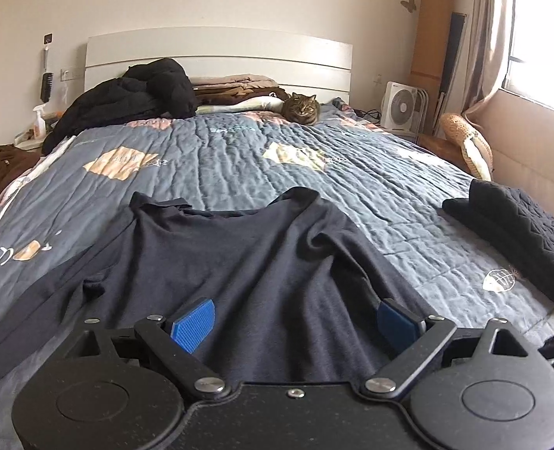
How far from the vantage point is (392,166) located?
0.866 meters

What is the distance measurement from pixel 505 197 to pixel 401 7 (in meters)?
2.009

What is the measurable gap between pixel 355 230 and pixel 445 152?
118.1 cm

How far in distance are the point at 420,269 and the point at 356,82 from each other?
70.19 inches

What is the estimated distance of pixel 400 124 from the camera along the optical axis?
70.66 inches

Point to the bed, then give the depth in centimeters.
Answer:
[229,148], 87.2 centimeters

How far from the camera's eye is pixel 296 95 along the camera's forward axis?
127.5 cm

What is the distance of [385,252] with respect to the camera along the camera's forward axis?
0.480 m

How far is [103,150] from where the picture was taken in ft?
2.581

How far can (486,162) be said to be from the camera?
1.218 meters

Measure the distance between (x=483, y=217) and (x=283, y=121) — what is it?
956 millimetres

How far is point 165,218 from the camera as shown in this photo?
1.557 feet

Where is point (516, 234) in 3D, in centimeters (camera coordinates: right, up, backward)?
(49.9, -1.6, -45.9)

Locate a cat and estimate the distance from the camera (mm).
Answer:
[301, 108], 1233 mm

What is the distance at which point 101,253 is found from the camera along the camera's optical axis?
36.5 centimetres

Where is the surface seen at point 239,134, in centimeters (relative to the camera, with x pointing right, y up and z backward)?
(-13.5, 31.5, -98.5)

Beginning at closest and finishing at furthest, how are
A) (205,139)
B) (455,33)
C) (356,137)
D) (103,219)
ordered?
(103,219)
(205,139)
(356,137)
(455,33)

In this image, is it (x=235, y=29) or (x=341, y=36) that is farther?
(x=341, y=36)

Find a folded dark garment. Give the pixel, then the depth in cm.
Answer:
[522, 231], 44.6 cm

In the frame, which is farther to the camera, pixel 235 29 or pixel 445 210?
pixel 235 29
